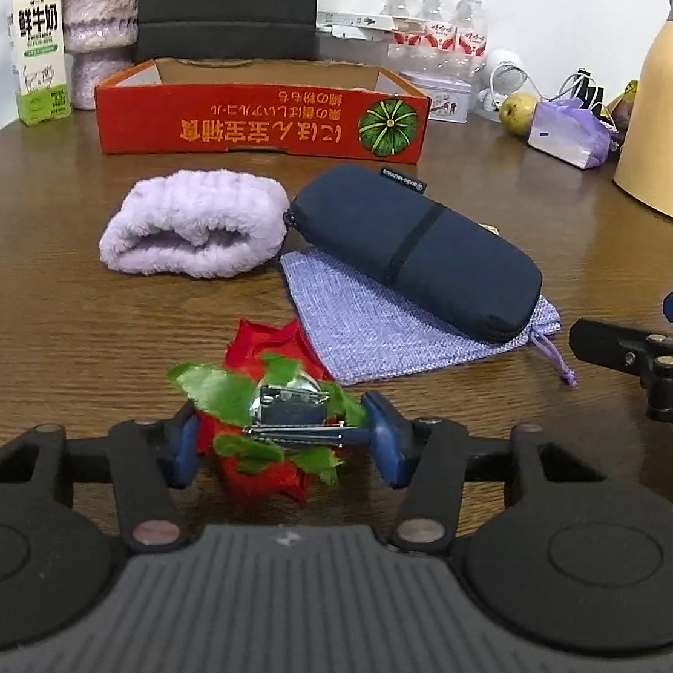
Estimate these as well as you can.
Q1. Before I do anything, I need to know how wide the rolled lilac towel at 193,232 is.
A1. approx. 6.1 centimeters

Q2. The metal pin at 292,407 or the rolled lilac towel at 193,232: which one is farther away from the camera?
A2. the rolled lilac towel

Q3. If you stretched a string from the metal pin at 292,407 straight to the milk carton at 37,56, how long would it be?
A3. approx. 62.2 centimeters

Q4. Quick one: depth of the milk carton at 37,56?
A4. approx. 49.4 centimeters

Q5. Depth to the navy zip case at 414,244, please.
A5. approx. 21.6 centimeters

Q6. distance camera the lilac drawstring pouch at 353,322
A6. approx. 21.4 centimeters

